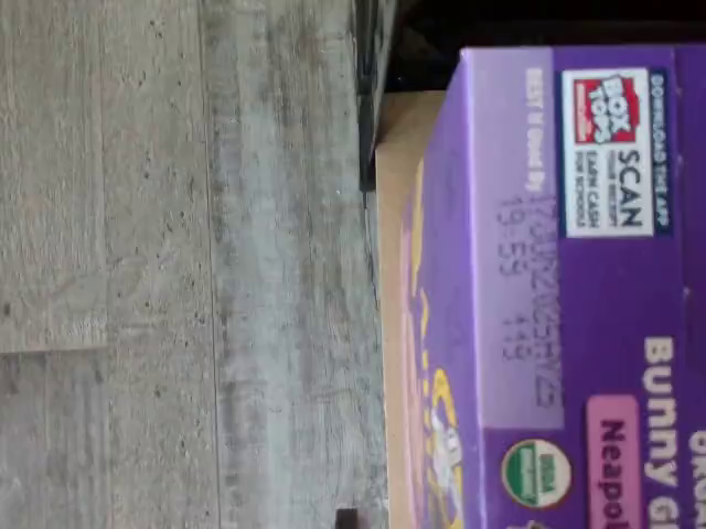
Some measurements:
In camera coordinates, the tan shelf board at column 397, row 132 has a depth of 0.30 m.
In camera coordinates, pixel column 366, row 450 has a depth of 0.37 m.
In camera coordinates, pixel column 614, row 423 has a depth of 0.10 m.
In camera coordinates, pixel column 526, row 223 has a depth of 0.10 m.
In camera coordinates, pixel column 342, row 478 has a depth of 0.36 m.
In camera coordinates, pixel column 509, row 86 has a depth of 0.10 m.
